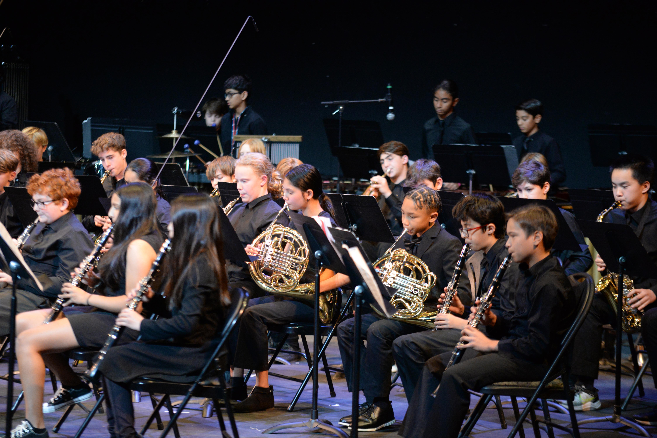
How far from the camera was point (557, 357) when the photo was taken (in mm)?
5684

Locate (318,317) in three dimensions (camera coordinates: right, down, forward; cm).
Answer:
(-5, 47, 675)

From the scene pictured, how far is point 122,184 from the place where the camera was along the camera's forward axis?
9.98 metres

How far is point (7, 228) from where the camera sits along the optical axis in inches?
373

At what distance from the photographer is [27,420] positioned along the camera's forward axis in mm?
6184

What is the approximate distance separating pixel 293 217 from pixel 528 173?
94.5 inches

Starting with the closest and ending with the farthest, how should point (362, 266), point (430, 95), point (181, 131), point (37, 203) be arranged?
point (362, 266) < point (37, 203) < point (181, 131) < point (430, 95)

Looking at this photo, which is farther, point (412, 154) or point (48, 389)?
point (412, 154)

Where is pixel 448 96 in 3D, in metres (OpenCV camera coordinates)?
(1.13, -1.16, 13.48)

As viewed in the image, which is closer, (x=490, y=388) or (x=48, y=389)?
(x=490, y=388)

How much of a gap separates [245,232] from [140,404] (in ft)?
4.10

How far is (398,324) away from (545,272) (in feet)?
5.17

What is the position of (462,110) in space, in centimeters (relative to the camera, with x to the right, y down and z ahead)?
(161, -130, 1700)

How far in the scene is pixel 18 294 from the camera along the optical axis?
7.67m

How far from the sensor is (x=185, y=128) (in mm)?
9086

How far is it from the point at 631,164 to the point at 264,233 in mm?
2266

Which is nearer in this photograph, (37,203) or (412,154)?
(37,203)

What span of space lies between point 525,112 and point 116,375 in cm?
792

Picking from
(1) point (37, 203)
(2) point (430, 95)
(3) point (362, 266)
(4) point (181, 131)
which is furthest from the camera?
(2) point (430, 95)

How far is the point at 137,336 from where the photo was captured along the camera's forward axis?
6086 millimetres

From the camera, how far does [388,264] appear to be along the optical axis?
7.18 metres

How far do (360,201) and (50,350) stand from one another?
94.7 inches

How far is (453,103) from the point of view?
13.5 metres
